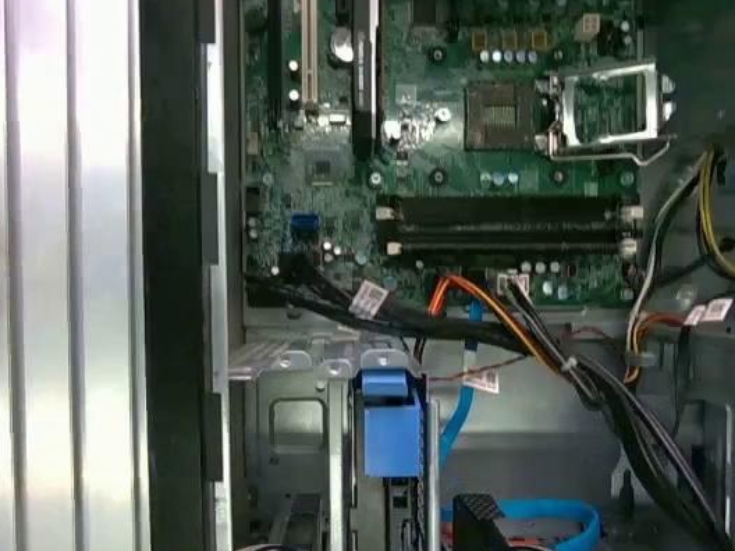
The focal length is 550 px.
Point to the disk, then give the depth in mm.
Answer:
[384,443], 204 mm

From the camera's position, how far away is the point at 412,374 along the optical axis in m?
0.210

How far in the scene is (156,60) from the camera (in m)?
0.188

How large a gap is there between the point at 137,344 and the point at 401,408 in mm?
227

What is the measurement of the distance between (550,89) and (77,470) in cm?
39.6

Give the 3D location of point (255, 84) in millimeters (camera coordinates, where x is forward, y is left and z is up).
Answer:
(347, 70, 119)

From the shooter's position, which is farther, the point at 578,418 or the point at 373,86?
the point at 578,418

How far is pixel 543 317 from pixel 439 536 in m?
0.181

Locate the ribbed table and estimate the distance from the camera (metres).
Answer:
(39,384), 0.358 metres

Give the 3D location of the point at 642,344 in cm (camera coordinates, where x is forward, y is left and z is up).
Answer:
(33.2, -16.5, -4.2)

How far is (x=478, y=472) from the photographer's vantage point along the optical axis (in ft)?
1.199

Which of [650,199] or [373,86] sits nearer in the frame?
[373,86]

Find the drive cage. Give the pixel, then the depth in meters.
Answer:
[287,432], 0.355 meters

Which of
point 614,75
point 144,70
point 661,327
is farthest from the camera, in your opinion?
point 614,75

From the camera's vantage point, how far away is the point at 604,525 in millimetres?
363

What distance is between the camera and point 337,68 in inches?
13.62

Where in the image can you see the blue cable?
(549,508)

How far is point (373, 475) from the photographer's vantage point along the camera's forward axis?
0.204m

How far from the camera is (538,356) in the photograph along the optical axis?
0.969ft

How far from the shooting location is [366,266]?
347 millimetres

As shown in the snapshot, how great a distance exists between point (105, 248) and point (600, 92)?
33.4cm
